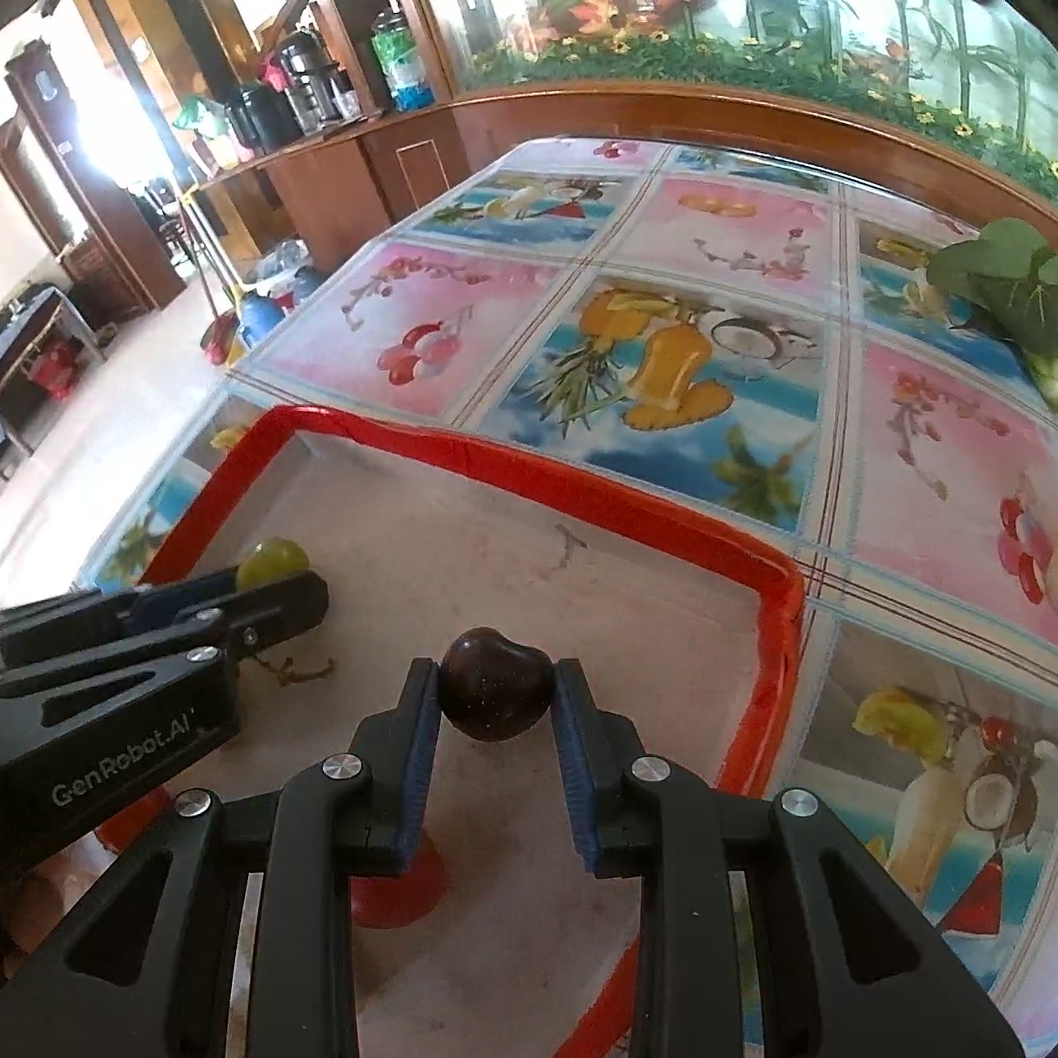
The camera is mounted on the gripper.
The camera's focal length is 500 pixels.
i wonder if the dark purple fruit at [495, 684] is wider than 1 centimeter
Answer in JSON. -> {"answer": true}
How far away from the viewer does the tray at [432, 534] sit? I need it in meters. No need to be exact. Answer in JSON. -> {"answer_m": 0.17}
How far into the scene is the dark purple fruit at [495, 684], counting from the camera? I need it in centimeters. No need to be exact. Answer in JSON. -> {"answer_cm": 11}
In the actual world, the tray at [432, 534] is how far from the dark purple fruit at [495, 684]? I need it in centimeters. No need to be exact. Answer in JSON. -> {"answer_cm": 7}
